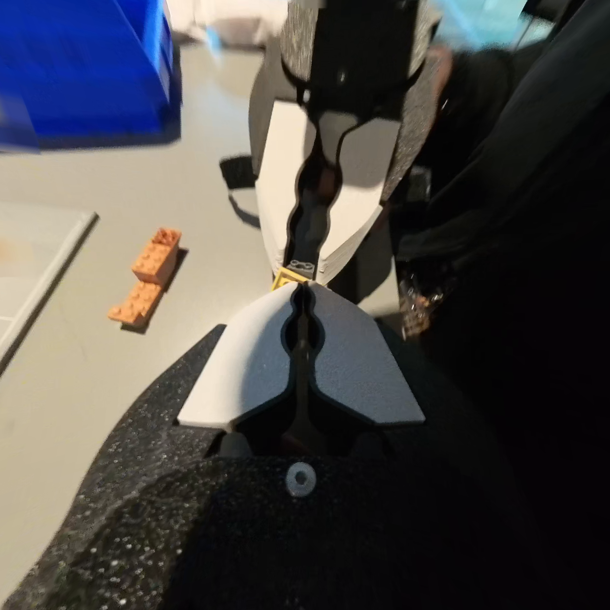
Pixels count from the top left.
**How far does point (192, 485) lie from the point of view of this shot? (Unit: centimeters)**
4.8 cm

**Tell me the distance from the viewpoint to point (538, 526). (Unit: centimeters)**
11.9 cm

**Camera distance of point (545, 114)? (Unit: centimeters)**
14.1 cm

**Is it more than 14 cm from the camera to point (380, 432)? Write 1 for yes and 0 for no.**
0

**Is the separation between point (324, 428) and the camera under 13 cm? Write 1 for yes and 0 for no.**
1

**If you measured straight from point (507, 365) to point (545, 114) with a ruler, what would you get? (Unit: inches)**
5.5 in

